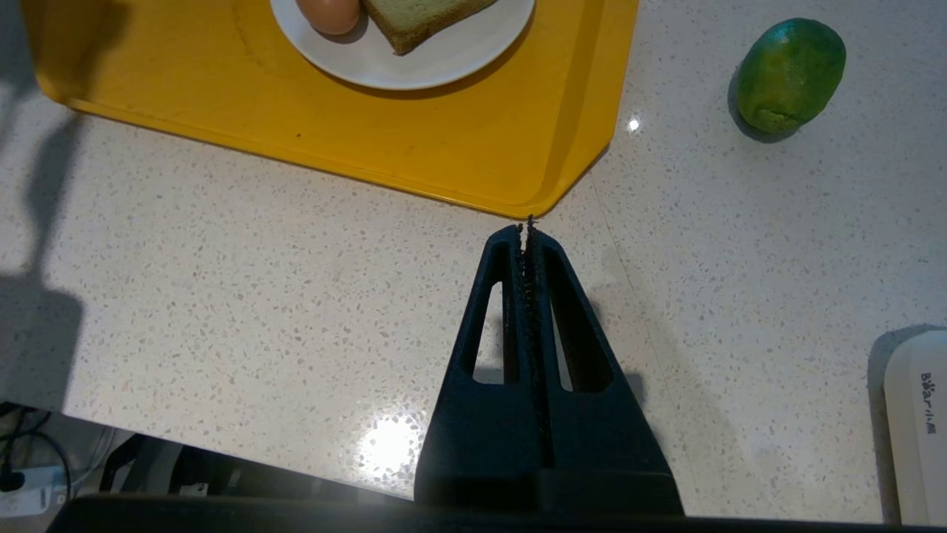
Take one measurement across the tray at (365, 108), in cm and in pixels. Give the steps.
Real size ≈ 36.8 cm
Opposite edges: (75, 108), (617, 108)
Size in pixels = 617 - 75 = 542 px
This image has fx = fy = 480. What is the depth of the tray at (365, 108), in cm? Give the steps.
Distance = focal length · real size / size in pixels = 480 · 36.8 / 542 = 32.6 cm
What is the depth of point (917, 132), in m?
0.355
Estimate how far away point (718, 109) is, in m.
0.353
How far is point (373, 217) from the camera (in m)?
0.329
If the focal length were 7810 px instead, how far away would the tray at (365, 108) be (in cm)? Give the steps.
Distance = focal length · real size / size in pixels = 7810 · 36.8 / 542 = 530.3 cm
